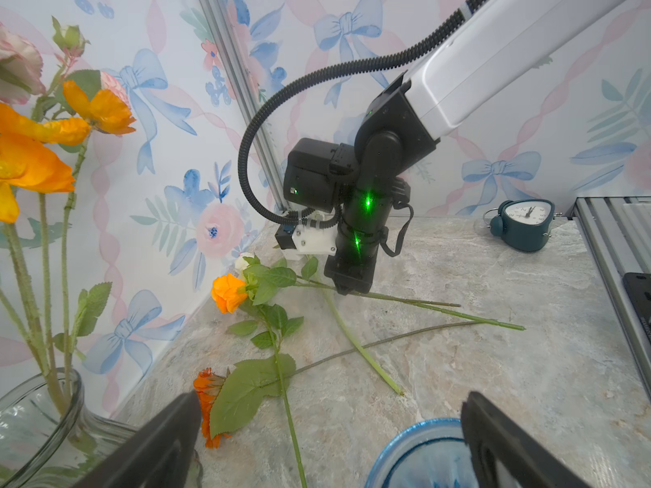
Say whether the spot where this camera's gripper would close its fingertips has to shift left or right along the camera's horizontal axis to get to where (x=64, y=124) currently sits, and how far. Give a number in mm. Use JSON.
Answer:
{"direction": "left", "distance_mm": 183}

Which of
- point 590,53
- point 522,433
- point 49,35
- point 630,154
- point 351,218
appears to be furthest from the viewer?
point 630,154

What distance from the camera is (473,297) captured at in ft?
1.46

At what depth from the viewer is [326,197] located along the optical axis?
1.023ft

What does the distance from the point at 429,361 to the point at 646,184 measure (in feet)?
1.74

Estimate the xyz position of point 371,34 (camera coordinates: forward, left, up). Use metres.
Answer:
(0.518, -0.087, 0.367)

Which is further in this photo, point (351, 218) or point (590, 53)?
point (590, 53)

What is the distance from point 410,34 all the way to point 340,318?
492mm

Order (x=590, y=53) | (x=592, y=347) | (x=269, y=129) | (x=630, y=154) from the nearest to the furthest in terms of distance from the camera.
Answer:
(x=592, y=347) → (x=590, y=53) → (x=630, y=154) → (x=269, y=129)

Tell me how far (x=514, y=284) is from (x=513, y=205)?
0.15 meters

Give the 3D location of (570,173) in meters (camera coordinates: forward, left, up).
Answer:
(0.531, -0.484, 0.130)

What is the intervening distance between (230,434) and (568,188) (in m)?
0.74

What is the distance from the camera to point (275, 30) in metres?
0.57

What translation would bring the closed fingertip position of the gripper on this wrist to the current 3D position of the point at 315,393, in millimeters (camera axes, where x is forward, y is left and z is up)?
(298, 15, -151)

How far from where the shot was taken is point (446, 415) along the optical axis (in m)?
0.33

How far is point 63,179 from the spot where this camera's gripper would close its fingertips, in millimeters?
217

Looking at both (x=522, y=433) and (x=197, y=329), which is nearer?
(x=522, y=433)

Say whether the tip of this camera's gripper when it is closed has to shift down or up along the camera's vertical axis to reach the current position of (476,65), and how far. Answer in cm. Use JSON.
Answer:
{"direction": "up", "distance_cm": 17.4}

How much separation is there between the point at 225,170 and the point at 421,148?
0.53 meters

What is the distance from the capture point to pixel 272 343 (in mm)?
461

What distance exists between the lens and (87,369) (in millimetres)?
444

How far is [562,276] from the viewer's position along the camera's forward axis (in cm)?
43.3

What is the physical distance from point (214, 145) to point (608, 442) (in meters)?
0.77

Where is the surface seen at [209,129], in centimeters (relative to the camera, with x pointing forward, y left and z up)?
(61.4, 25.5, 23.5)

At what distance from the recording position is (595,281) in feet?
1.36

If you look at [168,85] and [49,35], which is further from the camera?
[168,85]

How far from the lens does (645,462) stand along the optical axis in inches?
10.35
